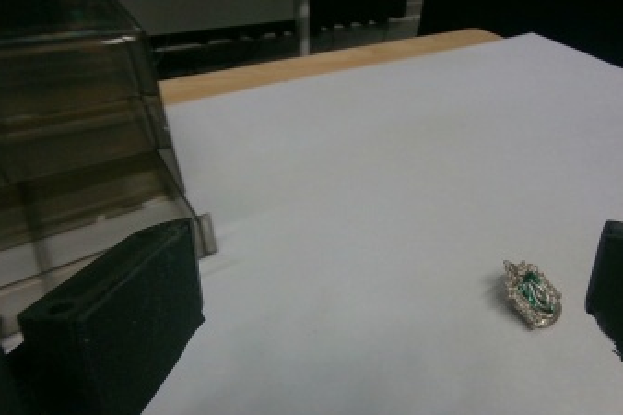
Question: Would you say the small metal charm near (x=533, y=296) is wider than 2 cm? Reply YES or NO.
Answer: YES

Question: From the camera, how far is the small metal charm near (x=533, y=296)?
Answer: Along the camera's viewing axis, the small metal charm near (x=533, y=296) is 210 mm out.

